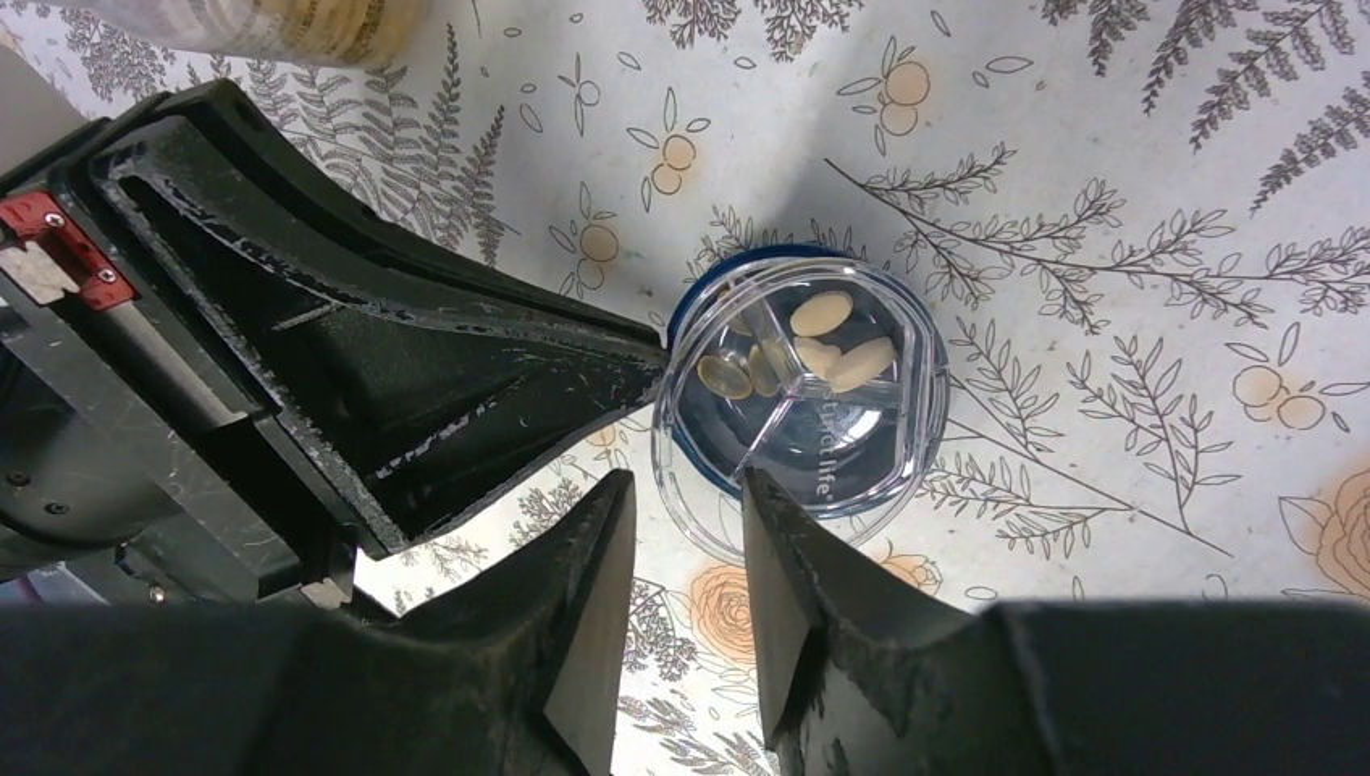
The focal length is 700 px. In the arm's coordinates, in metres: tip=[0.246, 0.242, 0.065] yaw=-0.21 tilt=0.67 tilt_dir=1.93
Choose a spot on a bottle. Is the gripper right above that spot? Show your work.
Bottle: pixel (340, 33)
Spot straight below the gripper: (757, 411)
Error right in the image ≈ -0.116 m
Error up in the image ≈ 0.099 m
Image right, in the arm's axes = (cos(yaw), sin(yaw)) = (cos(-0.21), sin(-0.21)) = (0.978, -0.208)
Image up, in the arm's axes = (-sin(yaw), cos(yaw)) = (0.208, 0.978)
Move = error right × image right + error up × image up = -0.116 × (0.978, -0.208) + 0.099 × (0.208, 0.978) = (-0.093, 0.121) m
Target = tip + move = (0.246, 0.242) + (-0.093, 0.121) = (0.153, 0.363) m
Distance to move = √((-0.093)² + 0.121²) = 0.153 m
Lined up (within 0.02 m)? 0.153 ≥ 0.02, so no
